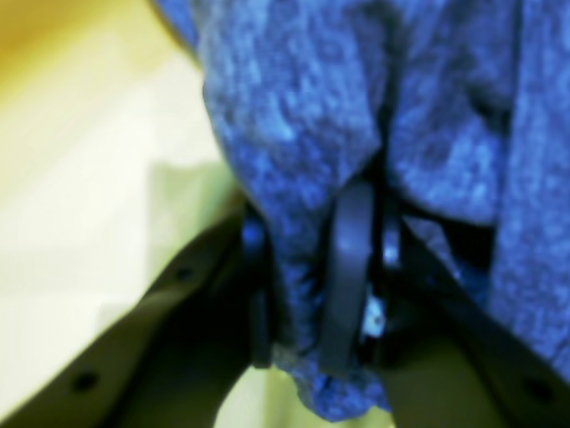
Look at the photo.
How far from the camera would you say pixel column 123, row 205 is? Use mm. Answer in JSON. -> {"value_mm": 107}
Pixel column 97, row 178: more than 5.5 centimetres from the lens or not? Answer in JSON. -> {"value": true}
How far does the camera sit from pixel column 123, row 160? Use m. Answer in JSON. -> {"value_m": 0.105}
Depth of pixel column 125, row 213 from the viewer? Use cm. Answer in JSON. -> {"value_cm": 10.8}
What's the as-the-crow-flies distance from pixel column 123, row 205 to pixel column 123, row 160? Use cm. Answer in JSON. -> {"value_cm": 1.0}
